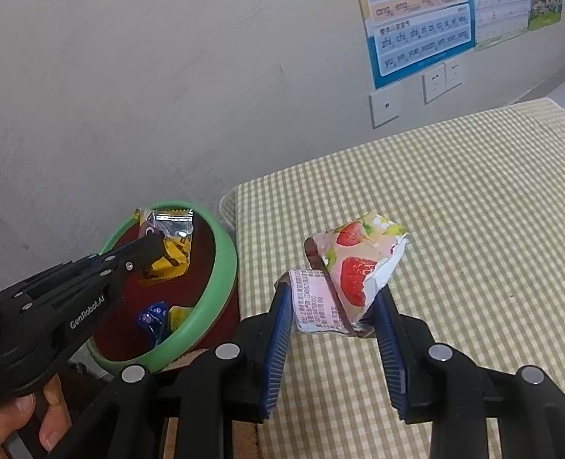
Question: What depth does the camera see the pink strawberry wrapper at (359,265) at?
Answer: 4.5 inches, roughly.

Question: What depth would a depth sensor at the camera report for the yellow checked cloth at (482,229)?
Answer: Estimated at 11.1 inches.

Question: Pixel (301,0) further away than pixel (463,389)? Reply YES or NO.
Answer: YES.

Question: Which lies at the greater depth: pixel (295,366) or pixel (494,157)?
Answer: Pixel (494,157).

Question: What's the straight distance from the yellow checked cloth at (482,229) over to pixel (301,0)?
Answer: Around 18.5 inches.

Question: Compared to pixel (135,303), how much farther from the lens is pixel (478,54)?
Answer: Approximately 8.4 inches.

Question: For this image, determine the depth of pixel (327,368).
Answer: 10.0 inches, roughly.

